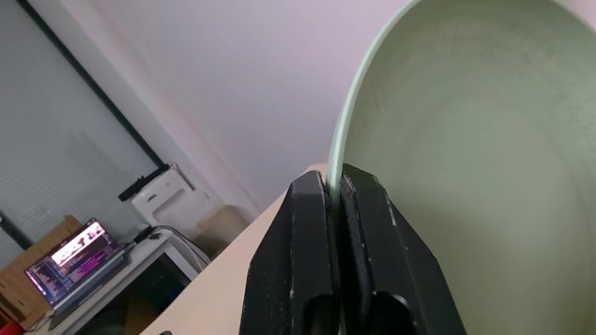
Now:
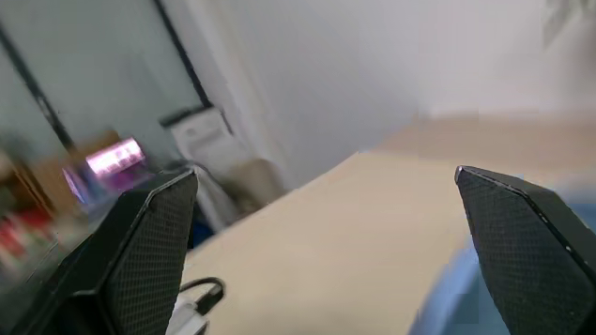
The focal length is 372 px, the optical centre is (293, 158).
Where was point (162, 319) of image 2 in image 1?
on the gripper
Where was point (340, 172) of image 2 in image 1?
hidden
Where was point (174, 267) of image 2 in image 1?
on the gripper
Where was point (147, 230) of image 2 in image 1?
on the gripper
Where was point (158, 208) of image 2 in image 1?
on the gripper
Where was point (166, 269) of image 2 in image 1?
on the gripper
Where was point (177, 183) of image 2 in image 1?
on the gripper
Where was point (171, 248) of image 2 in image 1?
on the gripper
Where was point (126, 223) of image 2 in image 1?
on the gripper
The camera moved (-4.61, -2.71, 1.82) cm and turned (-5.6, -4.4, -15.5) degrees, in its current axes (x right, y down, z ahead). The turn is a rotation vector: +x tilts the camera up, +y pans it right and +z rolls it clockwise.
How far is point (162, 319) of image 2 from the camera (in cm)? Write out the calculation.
In image 1: it moves with the camera, so can't triangulate
Depth: about 7.5 cm
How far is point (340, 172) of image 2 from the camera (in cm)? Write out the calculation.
In image 1: hidden, so can't triangulate
Depth: about 80.9 cm
